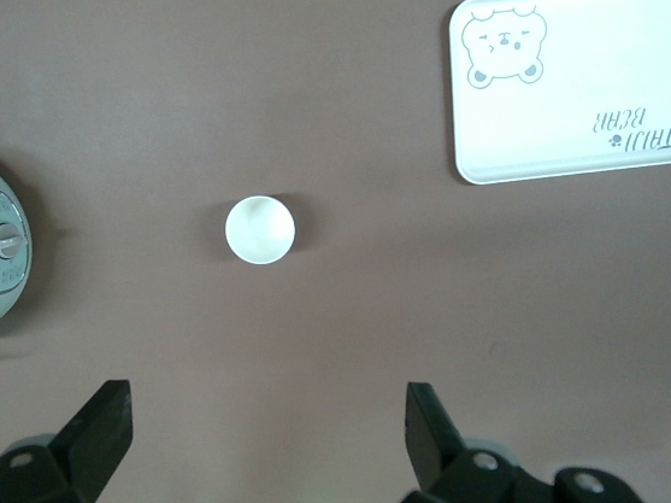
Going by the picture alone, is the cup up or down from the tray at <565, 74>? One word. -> down
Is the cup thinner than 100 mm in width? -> yes
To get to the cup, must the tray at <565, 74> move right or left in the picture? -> left
